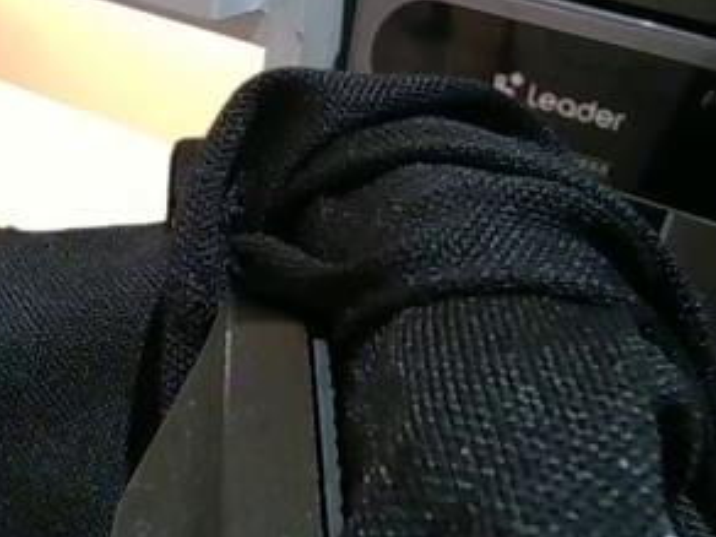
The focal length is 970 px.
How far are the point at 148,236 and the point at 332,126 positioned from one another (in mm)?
29

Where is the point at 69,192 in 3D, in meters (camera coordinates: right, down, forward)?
(-0.301, -0.079, 0.979)

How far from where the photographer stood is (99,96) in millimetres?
1129

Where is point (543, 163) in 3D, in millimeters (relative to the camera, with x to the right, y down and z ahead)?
(22, -13, 117)

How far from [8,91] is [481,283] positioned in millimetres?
1201

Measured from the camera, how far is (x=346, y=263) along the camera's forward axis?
0.104 m

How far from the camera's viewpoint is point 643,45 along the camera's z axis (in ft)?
1.161

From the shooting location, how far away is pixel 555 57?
37.0 cm

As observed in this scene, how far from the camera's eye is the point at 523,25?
1.215 feet

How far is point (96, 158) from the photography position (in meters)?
1.060

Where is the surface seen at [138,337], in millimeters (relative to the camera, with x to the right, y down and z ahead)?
(-27, 8, 117)

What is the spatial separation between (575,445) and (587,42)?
306 mm

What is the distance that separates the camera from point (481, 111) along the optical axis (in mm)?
129

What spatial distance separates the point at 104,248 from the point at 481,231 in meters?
0.053

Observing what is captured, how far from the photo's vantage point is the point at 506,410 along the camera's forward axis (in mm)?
83

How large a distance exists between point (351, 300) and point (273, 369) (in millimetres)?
11

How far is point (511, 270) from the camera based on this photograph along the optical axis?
3.85 inches
